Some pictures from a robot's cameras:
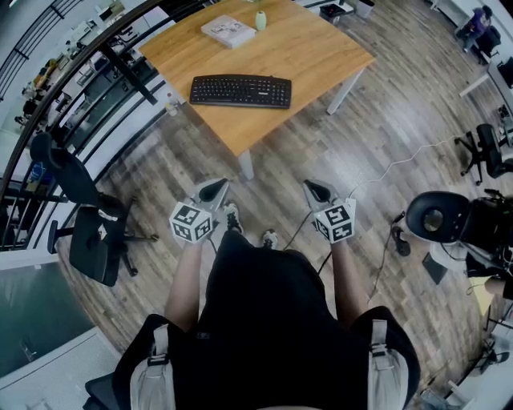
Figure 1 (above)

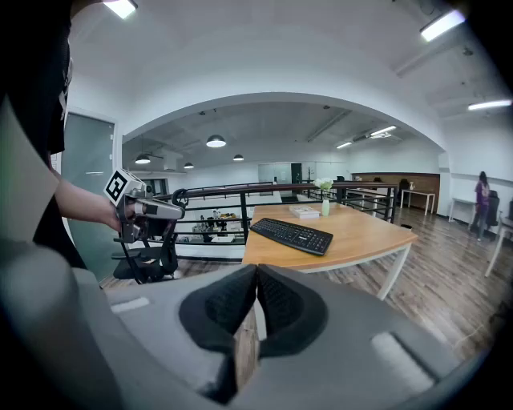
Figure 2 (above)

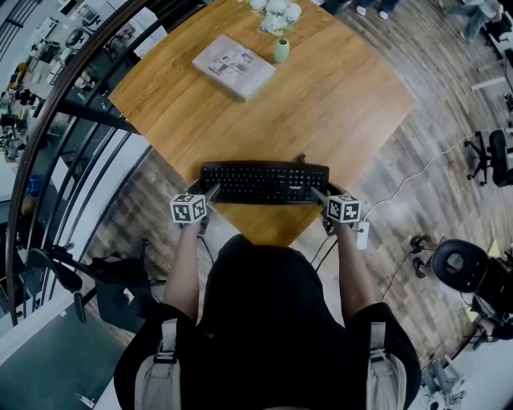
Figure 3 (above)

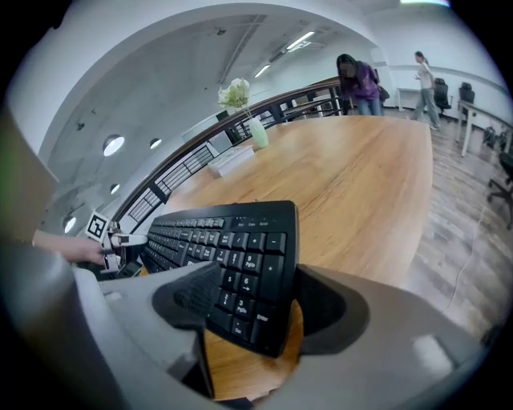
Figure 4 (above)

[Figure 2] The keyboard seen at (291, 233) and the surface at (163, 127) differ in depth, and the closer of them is the keyboard seen at (291, 233).
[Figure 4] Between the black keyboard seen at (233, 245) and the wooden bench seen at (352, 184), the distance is 0.6 feet.
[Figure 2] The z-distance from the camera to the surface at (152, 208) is 0.7 feet.
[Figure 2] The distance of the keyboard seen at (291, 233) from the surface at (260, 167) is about 20.3 feet.
